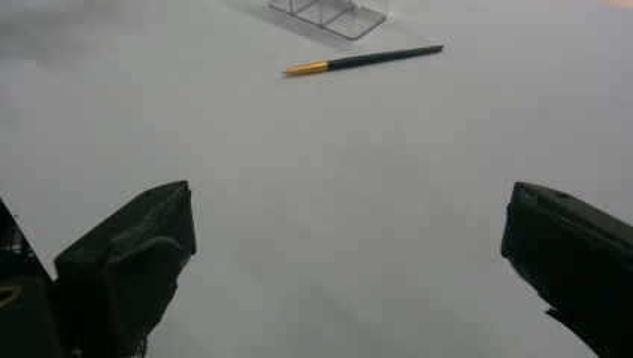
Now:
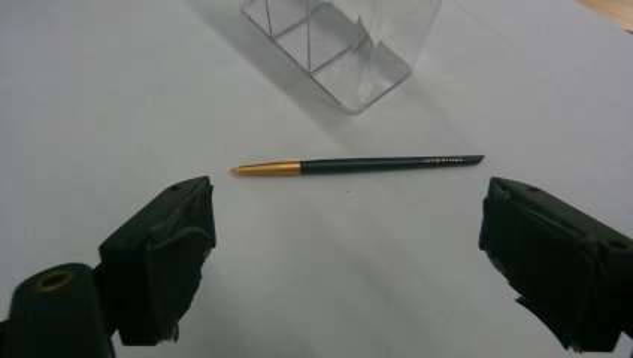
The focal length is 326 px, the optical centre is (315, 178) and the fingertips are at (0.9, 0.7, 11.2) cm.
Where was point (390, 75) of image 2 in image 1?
[373, 20]
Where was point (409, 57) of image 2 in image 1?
[382, 10]
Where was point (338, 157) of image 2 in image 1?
[351, 56]
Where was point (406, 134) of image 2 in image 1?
[391, 45]
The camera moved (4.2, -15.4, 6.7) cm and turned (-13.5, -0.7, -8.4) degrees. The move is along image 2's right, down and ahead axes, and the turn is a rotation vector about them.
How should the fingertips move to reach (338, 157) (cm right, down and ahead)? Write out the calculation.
Match in image 1: (351, 56)
Lens distortion: small
Without the rotation = (351, 56) rotated by (13.5, 0.7, 8.4) degrees = (386, -34)
Shift in y = -34 - 157 = -191 px
Pixels from centre = -34 - 178 = -212 px
Depth = (focal length × move down - pixels from centre × move ahead) / shift = (326 × (-15.4) - (-212) × 6.7) / (-191) = (-5020.4 - (-1420.4)) / (-191) = -3600 / (-191) = 18.8 cm
Right of the camera = (x - centre x) × depth / focal length = (338 - 315) × 18.8 / 326 = 1.3 cm
Down from the camera = (y - centre y) × depth / focal length = (157 - 178) × 18.8 / 326 = -1.2 cm
From the fingertips = (right, down, depth) - fingertips = (1.3, -1.2, 18.8) - (0.9, 0.7, 11.2) = (0.4, -1.9, 7.6) cm
Between the fingers? no
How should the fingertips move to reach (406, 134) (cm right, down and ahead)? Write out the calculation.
Match in image 1: (391, 45)
Lens distortion: small
Without the rotation = (391, 45) rotated by (13.5, 0.7, 8.4) degrees = (433, -41)
Shift in y = -41 - 134 = -175 px
Pixels from centre = -41 - 178 = -219 px
Depth = (focal length × move down - pixels from centre × move ahead) / shift = (326 × (-15.4) - (-219) × 6.7) / (-175) = (-5020.4 - (-1467.3)) / (-175) = -3553.1 / (-175) = 20.3 cm
Right of the camera = (x - centre x) × depth / focal length = (406 - 315) × 20.3 / 326 = 5.7 cm
Down from the camera = (y - centre y) × depth / focal length = (134 - 178) × 20.3 / 326 = -2.7 cm
From the fingertips = (right, down, depth) - fingertips = (5.7, -2.7, 20.3) - (0.9, 0.7, 11.2) = (4.8, -3.4, 9.1) cm
Between the fingers? no
